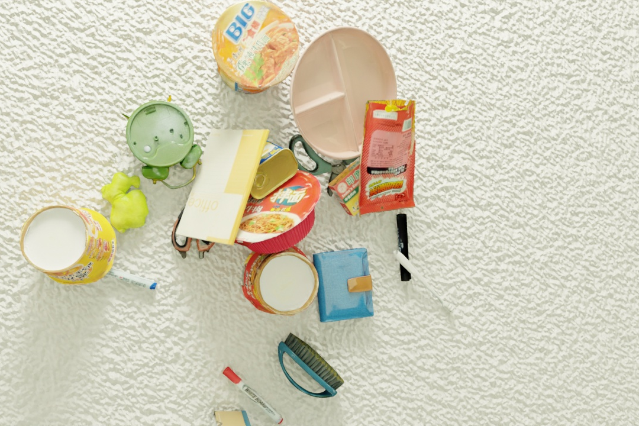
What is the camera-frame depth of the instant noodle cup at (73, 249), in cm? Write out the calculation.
Opposite edges: (19, 243), (116, 243)
Physical size across the line of sight ≈ 16.0 cm
Size in pixels = 116 - 19 = 97 px
Focal length ≈ 540 px
Distance = focal length · physical size / size in pixels = 540 · 16.0 / 97 = 89.1 cm
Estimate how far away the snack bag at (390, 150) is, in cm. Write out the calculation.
Opposite edges: (388, 100), (386, 211)
Physical size across the line of sight ≈ 20.2 cm
Size in pixels = √((388 - 386)² + (211 - 100)²) = 111 px
Distance = focal length · physical size / size in pixels = 540 · 20.2 / 111 = 98.3 cm
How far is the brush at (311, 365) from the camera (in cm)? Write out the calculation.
Opposite edges: (279, 342), (333, 396)
Physical size across the line of sight ≈ 13.9 cm
Size in pixels = √((333 - 279)² + (396 - 342)²) = 76 px
Distance = focal length · physical size / size in pixels = 540 · 13.9 / 76 = 98.8 cm
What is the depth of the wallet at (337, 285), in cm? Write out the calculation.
Opposite edges: (339, 250), (347, 319)
Physical size across the line of sight ≈ 13.2 cm
Size in pixels = √((347 - 339)² + (319 - 250)²) = 69 px
Distance = focal length · physical size / size in pixels = 540 · 13.2 / 69 = 103.3 cm
